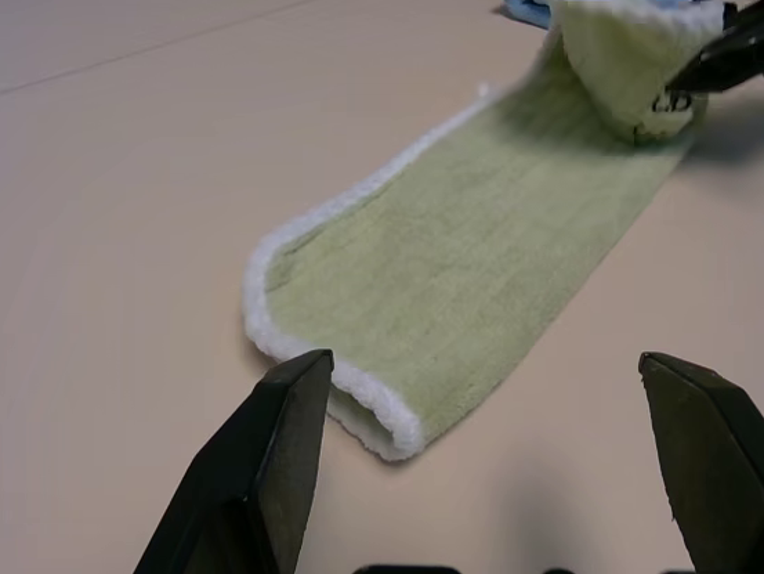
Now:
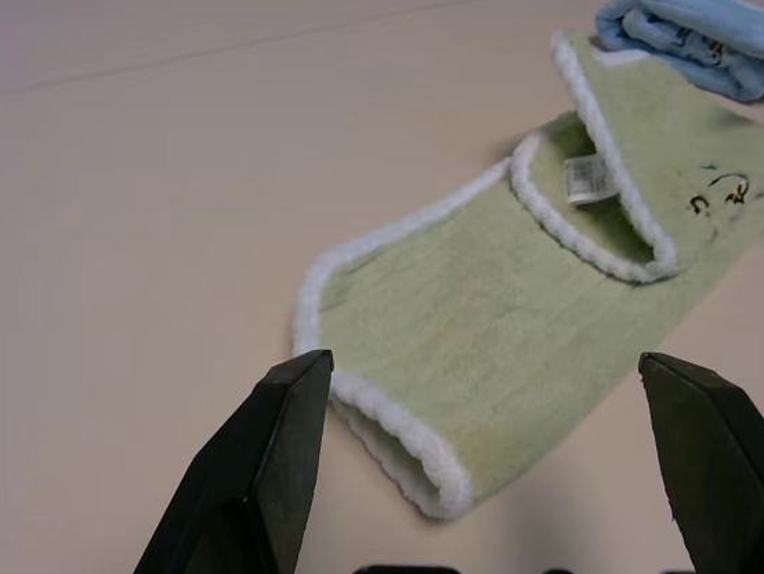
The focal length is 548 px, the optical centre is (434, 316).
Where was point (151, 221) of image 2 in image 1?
[91, 229]
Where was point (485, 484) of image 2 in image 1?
[434, 424]
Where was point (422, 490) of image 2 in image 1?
[379, 439]
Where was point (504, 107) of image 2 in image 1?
[425, 78]
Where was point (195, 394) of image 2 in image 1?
[158, 384]
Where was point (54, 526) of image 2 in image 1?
[42, 517]
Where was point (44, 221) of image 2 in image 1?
out of view
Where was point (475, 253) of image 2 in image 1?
[408, 221]
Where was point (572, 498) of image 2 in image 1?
[515, 427]
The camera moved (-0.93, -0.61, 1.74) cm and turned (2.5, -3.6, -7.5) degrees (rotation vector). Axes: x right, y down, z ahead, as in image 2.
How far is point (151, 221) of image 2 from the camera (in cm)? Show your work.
Same point in image 1: (91, 229)
Lens distortion: small
Corrected for the turn = (91, 229) rotated by (-2.5, 3.6, 7.5) degrees = (151, 216)
Shift in y = 216 − 221 = -5 px, too small to triangulate
Depth by eye ≈ 24.6 cm
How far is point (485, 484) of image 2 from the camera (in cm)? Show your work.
Same point in image 1: (434, 424)
Lens distortion: small
Corrected for the turn = (434, 424) rotated by (-2.5, 3.6, 7.5) degrees = (453, 450)
Shift in y = 450 − 484 = -34 px
Pixels from centre = 450 − 316 = 134 px
Depth = (focal length × move down − pixels from centre × move ahead) / shift = (548 × (-0.61) − 134 × 1.74) / (-34) = (-334.28 − 233.16) / (-34) = -567.44 / (-34) = 16.7 cm
